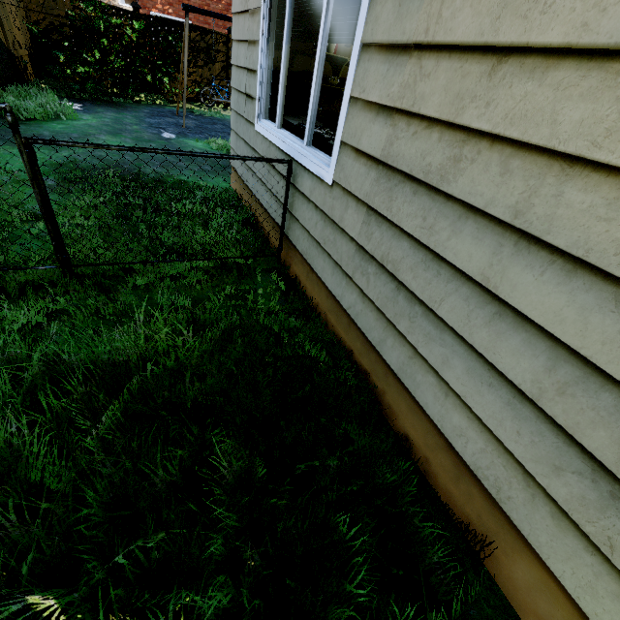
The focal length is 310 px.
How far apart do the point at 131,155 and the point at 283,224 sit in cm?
401

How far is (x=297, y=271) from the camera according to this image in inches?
120

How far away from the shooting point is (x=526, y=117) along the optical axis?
1056 millimetres

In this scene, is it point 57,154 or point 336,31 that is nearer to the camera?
point 336,31

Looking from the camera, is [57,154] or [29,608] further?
[57,154]

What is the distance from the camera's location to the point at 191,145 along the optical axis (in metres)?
6.80

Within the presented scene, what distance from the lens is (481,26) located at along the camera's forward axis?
3.78 feet

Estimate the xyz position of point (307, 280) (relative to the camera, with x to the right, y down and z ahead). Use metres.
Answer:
(-0.02, -0.27, 2.88)

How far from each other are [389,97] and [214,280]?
6.50ft

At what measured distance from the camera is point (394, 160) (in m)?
1.64

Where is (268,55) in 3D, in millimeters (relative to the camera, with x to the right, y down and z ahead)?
(-418, -2583, 3148)

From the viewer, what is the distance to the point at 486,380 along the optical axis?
51.9 inches

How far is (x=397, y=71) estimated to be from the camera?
1556 millimetres

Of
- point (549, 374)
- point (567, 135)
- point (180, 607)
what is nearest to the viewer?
point (567, 135)

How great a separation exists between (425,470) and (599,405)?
1018mm

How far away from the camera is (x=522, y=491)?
1.24m

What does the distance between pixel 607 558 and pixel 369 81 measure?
2.31 meters

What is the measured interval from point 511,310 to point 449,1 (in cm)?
127

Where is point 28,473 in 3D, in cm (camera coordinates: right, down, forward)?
(-131, 76, 144)

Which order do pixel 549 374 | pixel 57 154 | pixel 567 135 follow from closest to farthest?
1. pixel 567 135
2. pixel 549 374
3. pixel 57 154

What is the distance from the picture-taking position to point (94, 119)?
22.5 feet

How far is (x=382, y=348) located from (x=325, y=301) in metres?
0.79
